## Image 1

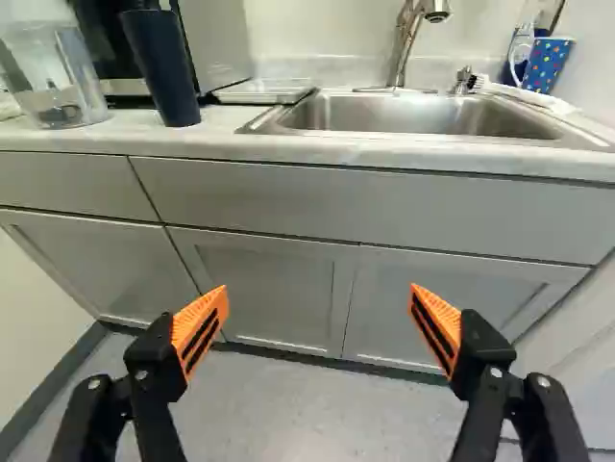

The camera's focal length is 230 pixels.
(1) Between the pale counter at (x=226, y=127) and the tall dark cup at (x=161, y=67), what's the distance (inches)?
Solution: approx. 5.0 in
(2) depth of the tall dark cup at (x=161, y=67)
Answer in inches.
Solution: approx. 14.5 in
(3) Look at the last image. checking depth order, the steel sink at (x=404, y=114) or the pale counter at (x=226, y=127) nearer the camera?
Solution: the pale counter
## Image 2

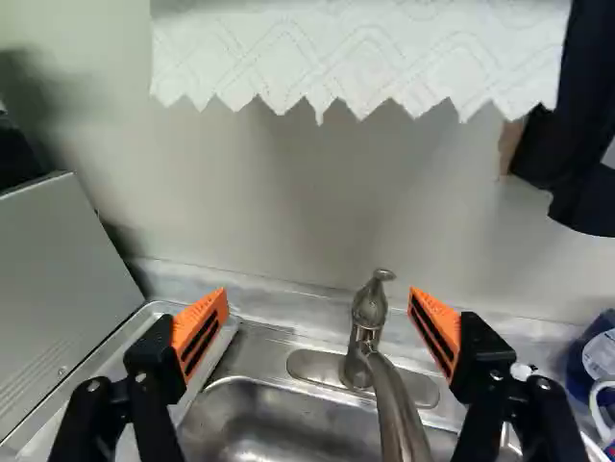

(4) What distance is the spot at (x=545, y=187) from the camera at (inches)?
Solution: approx. 9.0 in
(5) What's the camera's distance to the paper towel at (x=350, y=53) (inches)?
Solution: approx. 4.1 in
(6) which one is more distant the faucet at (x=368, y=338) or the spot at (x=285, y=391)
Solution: the spot at (x=285, y=391)
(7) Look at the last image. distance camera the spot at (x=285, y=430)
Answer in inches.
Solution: approx. 17.3 in
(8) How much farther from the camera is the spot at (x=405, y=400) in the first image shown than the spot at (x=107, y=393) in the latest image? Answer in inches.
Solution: 26.1 in
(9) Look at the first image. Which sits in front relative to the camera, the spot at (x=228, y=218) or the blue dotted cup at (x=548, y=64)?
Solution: the spot at (x=228, y=218)
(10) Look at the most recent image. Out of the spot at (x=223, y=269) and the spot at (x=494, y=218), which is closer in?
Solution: the spot at (x=494, y=218)
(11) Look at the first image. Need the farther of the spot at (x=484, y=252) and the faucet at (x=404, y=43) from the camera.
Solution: the faucet at (x=404, y=43)
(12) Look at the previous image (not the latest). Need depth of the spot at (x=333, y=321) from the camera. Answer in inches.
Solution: approx. 27.1 in
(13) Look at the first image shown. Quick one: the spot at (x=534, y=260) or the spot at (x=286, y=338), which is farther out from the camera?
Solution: the spot at (x=286, y=338)
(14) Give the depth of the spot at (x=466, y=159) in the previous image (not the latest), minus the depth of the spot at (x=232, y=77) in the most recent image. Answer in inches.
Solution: 8.6 in
